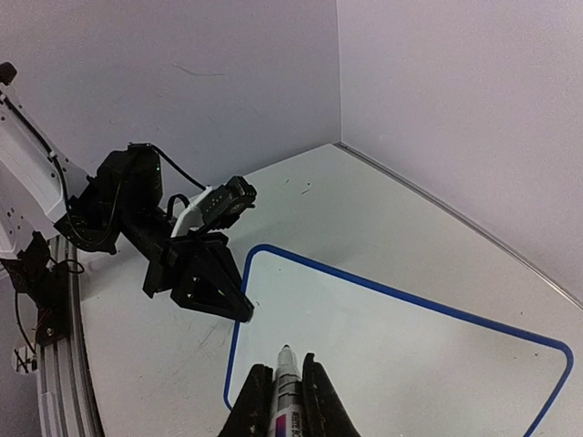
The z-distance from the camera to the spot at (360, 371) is 23.9 cm.
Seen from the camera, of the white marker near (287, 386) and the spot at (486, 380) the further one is the spot at (486, 380).
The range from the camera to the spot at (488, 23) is 36.4 cm.
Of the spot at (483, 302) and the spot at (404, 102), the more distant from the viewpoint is the spot at (404, 102).
